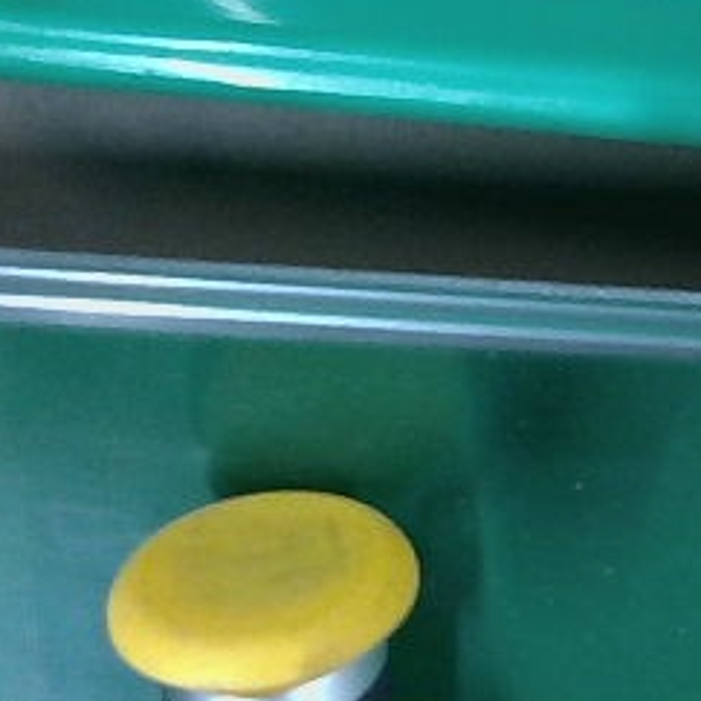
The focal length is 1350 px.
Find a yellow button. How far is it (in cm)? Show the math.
Pixel: (262, 592)
Edges: (111, 593), (415, 593)
Size in the image = 415 - 111 = 304 px
Physical size ≈ 3.9 cm
Depth = focal length × physical size / size in the image = 1350 × 3.9 / 304 = 17.3 cm
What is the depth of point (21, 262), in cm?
19.6
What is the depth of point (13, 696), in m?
0.201
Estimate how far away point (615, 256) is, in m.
0.243
